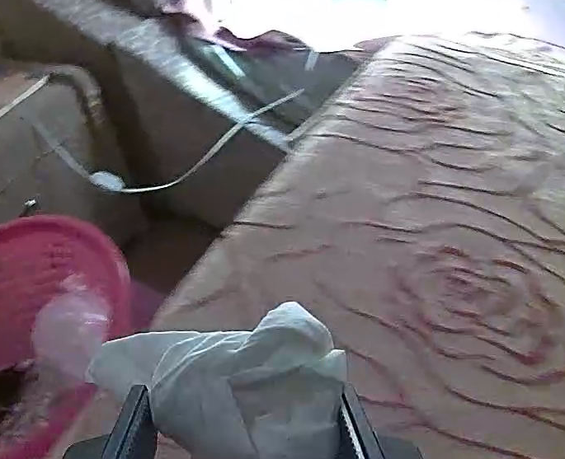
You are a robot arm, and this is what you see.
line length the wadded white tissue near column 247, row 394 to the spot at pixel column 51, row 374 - 27.3 cm
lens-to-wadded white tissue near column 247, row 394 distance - 10.4 cm
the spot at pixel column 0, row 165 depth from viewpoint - 76.9 cm
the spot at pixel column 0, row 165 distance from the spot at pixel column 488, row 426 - 84.4 cm
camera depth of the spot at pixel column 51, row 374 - 32.0 cm
